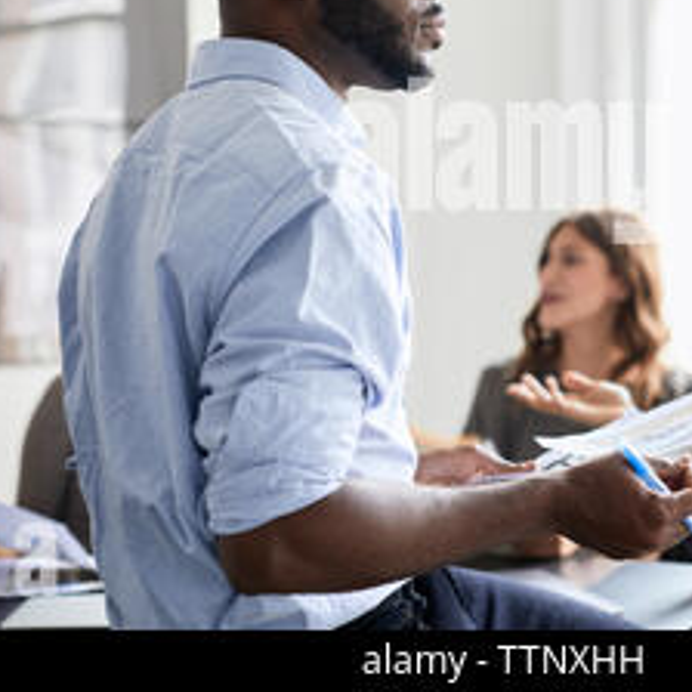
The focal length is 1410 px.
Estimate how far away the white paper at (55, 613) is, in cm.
194.4
